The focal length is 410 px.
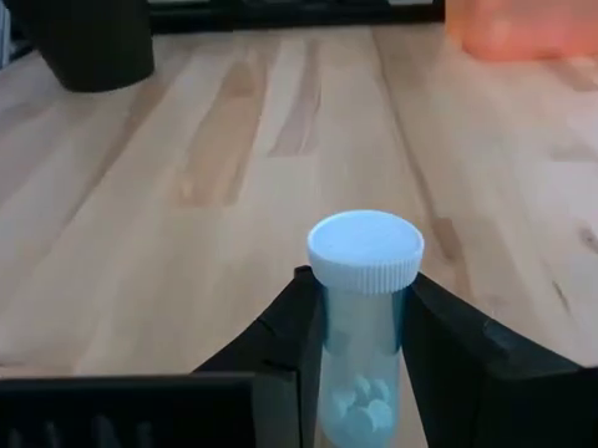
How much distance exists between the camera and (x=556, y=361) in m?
0.058

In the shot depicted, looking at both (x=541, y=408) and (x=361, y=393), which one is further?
(x=361, y=393)

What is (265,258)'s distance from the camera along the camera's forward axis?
18.8 cm

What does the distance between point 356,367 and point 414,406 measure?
52mm

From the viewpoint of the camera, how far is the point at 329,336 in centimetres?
9.3

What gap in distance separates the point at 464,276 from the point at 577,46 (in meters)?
0.307

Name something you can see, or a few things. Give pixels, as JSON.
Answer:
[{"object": "clear blue white-capped medicine bottle", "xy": [363, 310]}]

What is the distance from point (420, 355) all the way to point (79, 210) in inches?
8.11

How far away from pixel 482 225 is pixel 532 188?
0.149 feet

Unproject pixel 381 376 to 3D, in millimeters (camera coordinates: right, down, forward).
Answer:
(19, 35, 94)

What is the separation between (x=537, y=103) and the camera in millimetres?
281

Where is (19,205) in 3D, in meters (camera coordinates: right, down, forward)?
(-0.154, -0.010, 0.236)

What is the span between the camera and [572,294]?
6.14 inches

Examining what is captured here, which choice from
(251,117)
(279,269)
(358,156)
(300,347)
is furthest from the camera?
(251,117)

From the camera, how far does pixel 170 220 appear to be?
0.215 meters

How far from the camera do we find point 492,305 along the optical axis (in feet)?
0.513

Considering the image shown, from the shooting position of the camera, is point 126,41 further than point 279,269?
Yes

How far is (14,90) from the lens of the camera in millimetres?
373
